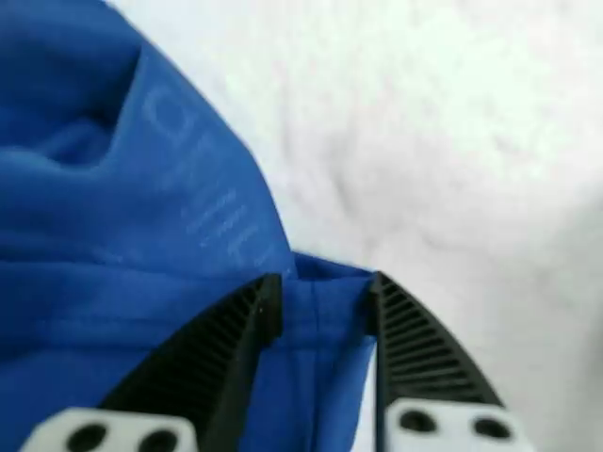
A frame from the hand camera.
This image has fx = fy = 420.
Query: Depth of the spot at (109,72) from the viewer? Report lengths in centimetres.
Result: about 13.4 cm
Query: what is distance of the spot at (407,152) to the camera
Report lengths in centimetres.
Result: about 15.4 cm
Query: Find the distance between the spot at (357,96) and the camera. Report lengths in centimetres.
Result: about 15.3 cm
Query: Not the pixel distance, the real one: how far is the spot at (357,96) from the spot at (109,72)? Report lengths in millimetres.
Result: about 82 mm
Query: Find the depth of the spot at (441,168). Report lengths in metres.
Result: about 0.154 m
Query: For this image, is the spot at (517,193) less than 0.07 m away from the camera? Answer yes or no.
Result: no
